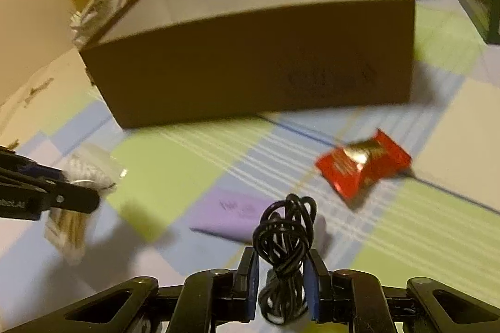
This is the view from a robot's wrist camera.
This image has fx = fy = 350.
width check, the red snack at (352, 168) vs 1.8 cm: is it wider
(A) Yes (B) No
Answer: A
What is the Euclidean distance between the red snack at (352, 168) and the brown box at (313, 27)?
(A) 23.8 cm (B) 12.8 cm (C) 44.3 cm
Answer: B
Where along the depth axis is the brown box at (313, 27), counting from the camera?
(A) 15.9 cm (B) 28.6 cm
Answer: B
